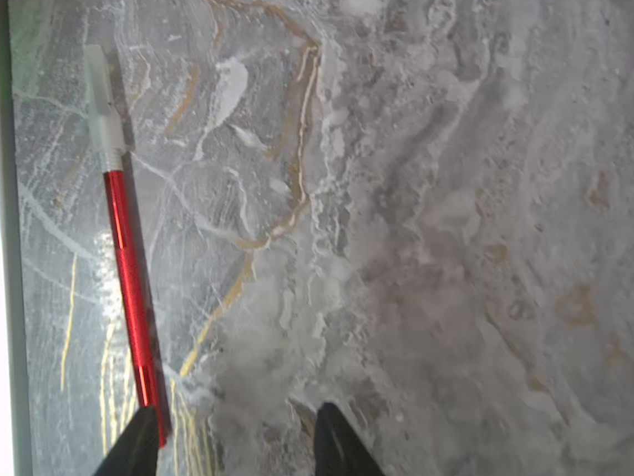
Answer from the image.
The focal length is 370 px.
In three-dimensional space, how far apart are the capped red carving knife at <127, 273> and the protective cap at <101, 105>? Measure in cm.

around 6.3 centimeters

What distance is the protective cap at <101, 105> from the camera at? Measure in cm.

around 13.0 centimeters

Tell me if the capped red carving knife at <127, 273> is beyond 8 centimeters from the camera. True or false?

true

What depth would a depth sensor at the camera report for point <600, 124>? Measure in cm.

around 17.4 centimeters

